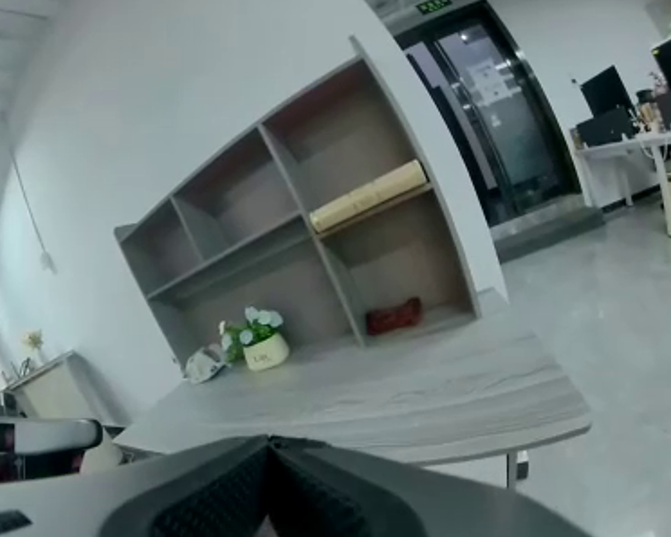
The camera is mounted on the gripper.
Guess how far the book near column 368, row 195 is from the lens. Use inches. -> 20.2in
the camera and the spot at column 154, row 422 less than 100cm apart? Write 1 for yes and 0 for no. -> 1
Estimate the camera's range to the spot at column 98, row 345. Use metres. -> 1.139m
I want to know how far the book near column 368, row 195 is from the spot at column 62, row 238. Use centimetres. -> 158.2cm
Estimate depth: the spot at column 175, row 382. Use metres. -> 1.036m
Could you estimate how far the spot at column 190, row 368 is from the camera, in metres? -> 0.762m
